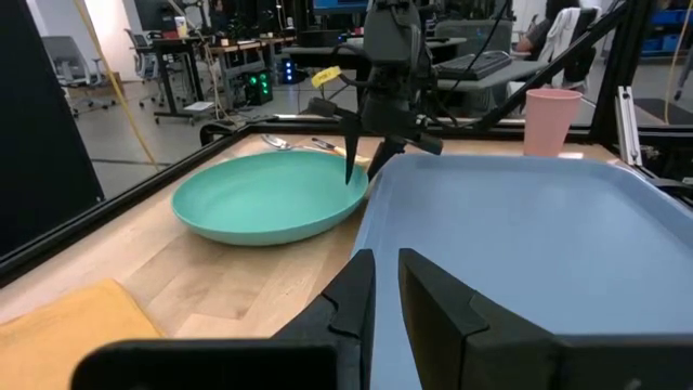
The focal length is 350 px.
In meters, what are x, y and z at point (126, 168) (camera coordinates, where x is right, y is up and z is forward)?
(-1.901, 0.255, 2.963)

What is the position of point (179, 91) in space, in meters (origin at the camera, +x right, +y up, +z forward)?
(-2.294, 1.440, 4.700)

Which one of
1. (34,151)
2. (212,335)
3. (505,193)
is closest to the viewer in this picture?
(212,335)

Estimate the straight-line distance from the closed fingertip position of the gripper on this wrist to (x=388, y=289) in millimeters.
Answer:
228

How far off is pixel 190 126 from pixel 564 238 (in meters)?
4.40

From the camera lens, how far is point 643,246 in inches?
14.54

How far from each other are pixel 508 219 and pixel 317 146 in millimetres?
398

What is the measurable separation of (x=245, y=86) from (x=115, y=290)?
16.169 ft

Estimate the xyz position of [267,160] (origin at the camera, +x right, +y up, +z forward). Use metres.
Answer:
(-0.134, 0.062, 0.580)

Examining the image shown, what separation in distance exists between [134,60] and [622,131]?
5592 mm

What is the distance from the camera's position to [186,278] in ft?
1.17

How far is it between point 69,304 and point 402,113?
0.38 metres

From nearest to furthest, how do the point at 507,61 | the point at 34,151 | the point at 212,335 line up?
the point at 212,335, the point at 507,61, the point at 34,151

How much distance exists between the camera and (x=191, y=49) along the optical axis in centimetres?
434.3

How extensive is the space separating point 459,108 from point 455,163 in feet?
1.51

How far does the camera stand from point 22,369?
0.25 m

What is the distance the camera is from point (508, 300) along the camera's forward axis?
1.009ft

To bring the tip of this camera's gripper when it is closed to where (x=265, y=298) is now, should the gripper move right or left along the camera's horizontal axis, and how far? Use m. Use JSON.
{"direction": "left", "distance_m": 0.088}

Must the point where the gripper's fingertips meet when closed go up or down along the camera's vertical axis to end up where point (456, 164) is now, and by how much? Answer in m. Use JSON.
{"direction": "up", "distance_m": 0.074}

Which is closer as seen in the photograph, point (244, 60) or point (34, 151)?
point (34, 151)

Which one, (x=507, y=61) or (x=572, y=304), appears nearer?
(x=572, y=304)

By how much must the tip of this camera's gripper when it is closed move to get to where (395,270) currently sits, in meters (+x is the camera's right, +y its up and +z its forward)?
(0.036, -0.053, 0.241)

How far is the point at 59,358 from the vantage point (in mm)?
262

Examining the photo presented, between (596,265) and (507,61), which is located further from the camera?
(507,61)

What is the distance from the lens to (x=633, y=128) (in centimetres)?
59.3

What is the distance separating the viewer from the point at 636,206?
443 mm

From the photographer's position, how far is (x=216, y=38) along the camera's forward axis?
448.9 cm
